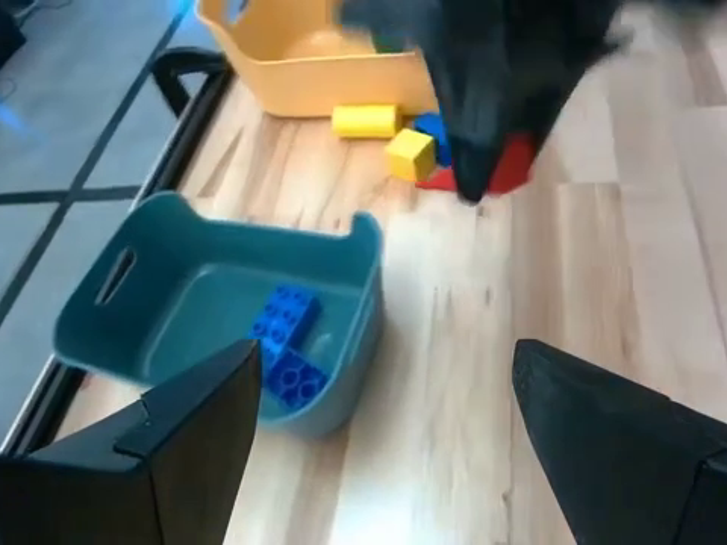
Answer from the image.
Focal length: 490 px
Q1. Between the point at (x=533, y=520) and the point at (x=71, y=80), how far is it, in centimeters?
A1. about 320.2 centimeters

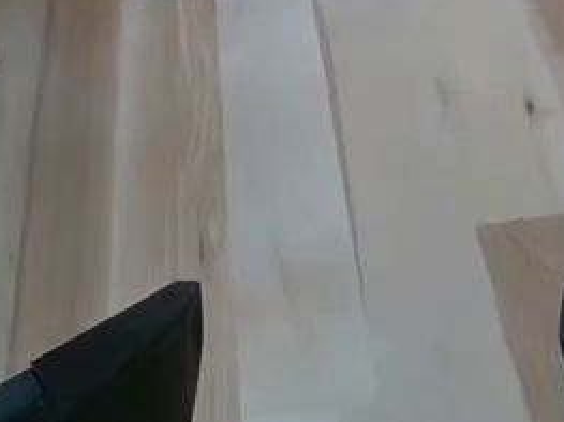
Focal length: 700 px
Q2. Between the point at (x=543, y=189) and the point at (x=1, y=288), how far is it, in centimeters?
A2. about 19.9 centimeters

